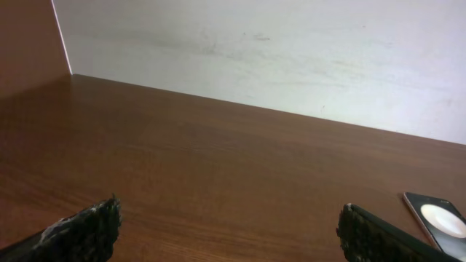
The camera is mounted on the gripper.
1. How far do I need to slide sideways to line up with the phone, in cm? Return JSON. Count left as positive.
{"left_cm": -30.2}
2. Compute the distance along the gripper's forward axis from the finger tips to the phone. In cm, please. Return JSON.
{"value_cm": 18.0}
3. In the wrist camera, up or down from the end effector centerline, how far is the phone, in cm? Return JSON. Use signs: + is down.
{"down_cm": 19.2}
